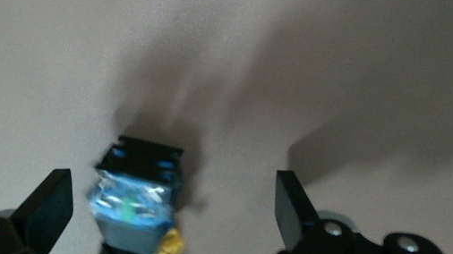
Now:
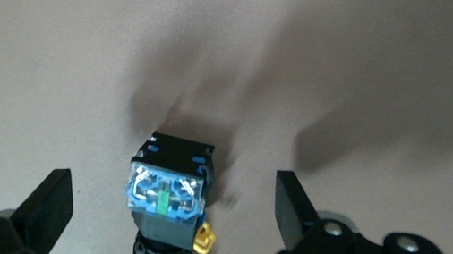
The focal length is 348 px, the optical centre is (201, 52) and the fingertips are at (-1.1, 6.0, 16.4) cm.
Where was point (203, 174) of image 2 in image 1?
[170, 180]
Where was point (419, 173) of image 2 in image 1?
[413, 184]
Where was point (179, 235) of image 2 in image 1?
[144, 243]
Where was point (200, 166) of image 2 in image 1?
[168, 172]
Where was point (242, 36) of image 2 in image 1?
[230, 41]
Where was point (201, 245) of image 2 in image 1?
[169, 253]
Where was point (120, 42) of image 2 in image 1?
[106, 44]
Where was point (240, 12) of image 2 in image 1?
[229, 17]
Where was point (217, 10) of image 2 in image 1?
[205, 14]
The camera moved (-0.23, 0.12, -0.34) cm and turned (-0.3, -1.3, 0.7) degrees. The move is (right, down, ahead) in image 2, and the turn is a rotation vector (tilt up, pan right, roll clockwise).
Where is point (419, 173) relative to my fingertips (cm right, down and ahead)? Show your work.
In image 1: (413, 184)
Lens distortion: small
Corrected for the turn = (413, 184) rotated by (0.3, 1.3, -0.7) degrees = (425, 181)
Shift in y = 181 − 173 = 8 px, too small to triangulate
Depth by eye ≈ 14.8 cm
Right of the camera ≈ 9.4 cm
Down from the camera ≈ 5.3 cm
From the fingertips = (right, down, depth) − fingertips = (9.4, 5.3, 14.8) − (-1.1, 6.0, 16.4) = (10.5, -0.7, -1.6) cm
Is that point where the fingertips would close? no
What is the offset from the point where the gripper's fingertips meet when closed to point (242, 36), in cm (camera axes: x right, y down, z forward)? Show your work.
In image 1: (230, 41)
Lens distortion: small
Corrected for the turn = (230, 41) rotated by (0.3, 1.3, -0.7) degrees = (238, 39)
Shift in x = 238 − 242 = -4 px, too small to triangulate
Depth by eye ≈ 15.1 cm
Right of the camera = (x − centre x) × depth / focal length = (242 − 201) × 15.1 / 348 = 1.8 cm
Down from the camera = (y − centre y) × depth / focal length = (36 − 52) × 15.1 / 348 = -0.7 cm
From the fingertips = (right, down, depth) − fingertips = (1.8, -0.7, 15.1) − (-1.1, 6.0, 16.4) = (2.9, -6.7, -1.3) cm
Is that point where the fingertips would close? no
